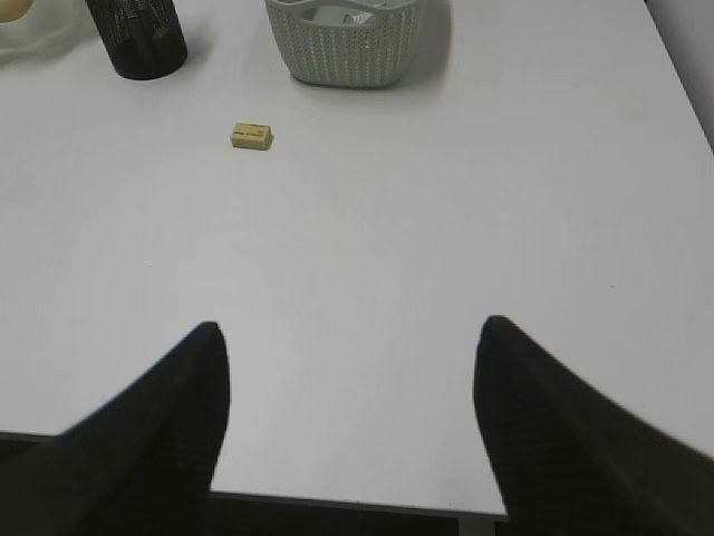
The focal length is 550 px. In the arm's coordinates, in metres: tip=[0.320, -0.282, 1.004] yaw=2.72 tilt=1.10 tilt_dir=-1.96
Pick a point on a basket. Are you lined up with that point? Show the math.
Basket: pixel (351, 50)
Where the gripper would land if lowered straight down: below the picture
Gap right in the picture ≈ -0.004 m
Gap up in the picture ≈ 0.390 m
Picture right, in the arm's axes = (cos(yaw), sin(yaw)) = (cos(2.72), sin(2.72)) = (-0.912, 0.409)
Picture up, in the arm's axes = (-sin(yaw), cos(yaw)) = (-0.409, -0.912)
Move = gap right · picture right + gap up · picture up = -0.004 · (-0.912, 0.409) + 0.390 · (-0.409, -0.912) = (-0.156, -0.357) m
New position = tip + move = (0.320, -0.282) + (-0.156, -0.357) = (0.164, -0.639) m
Length of the move = √((-0.156)² + (-0.357)²) = 0.390 m
Lined up (within 0.02 m)? 0.390 ≥ 0.02, so no
